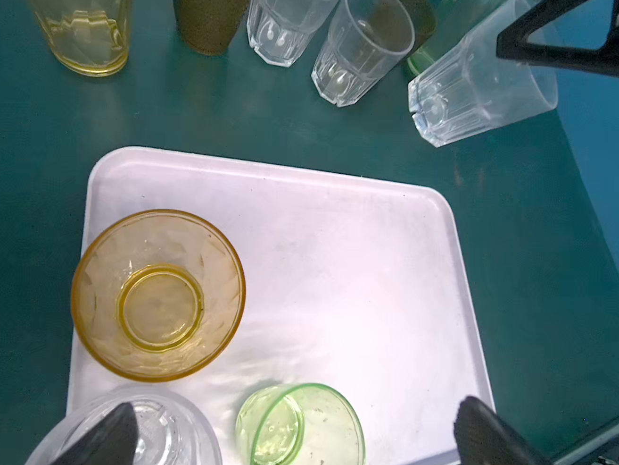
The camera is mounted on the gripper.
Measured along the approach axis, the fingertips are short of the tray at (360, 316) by 177 mm.
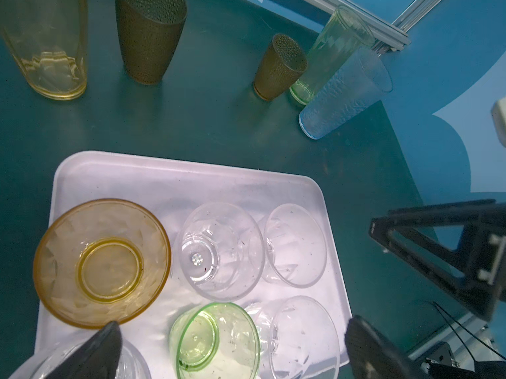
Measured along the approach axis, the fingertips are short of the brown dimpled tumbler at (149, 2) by 266 mm.
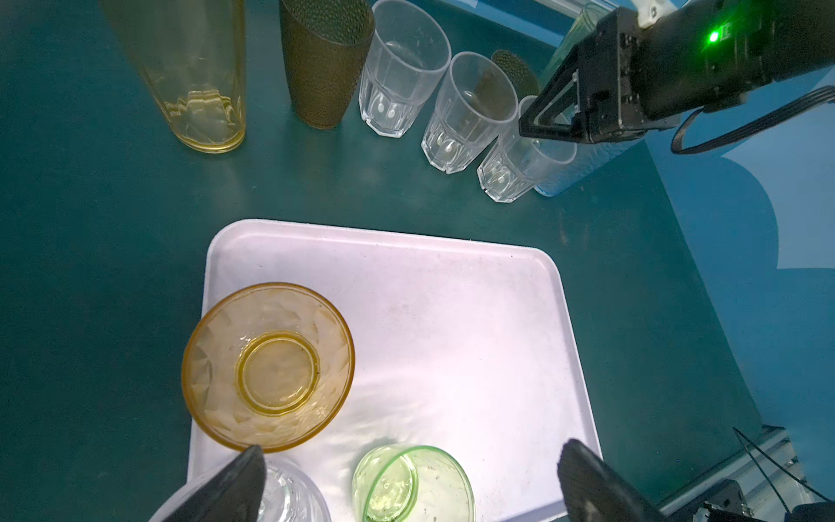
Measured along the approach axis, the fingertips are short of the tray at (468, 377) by 163 mm.
